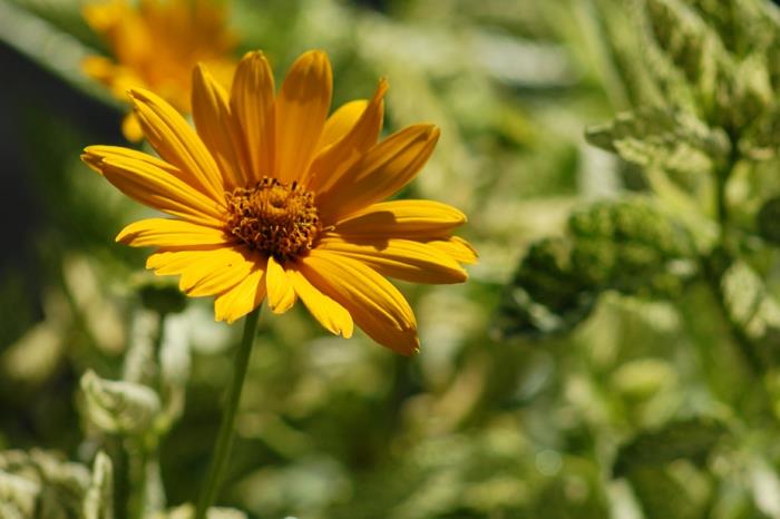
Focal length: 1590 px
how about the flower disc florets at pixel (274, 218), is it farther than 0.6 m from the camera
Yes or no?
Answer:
no
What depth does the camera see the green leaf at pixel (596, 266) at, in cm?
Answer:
The depth is 30.7 cm.
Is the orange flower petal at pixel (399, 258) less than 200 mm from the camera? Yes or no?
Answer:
no
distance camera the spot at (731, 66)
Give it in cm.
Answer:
It's about 30.8 cm away.
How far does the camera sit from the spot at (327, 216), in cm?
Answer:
Its depth is about 28.6 cm.
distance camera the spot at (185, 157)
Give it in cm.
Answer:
That's 27.2 cm.
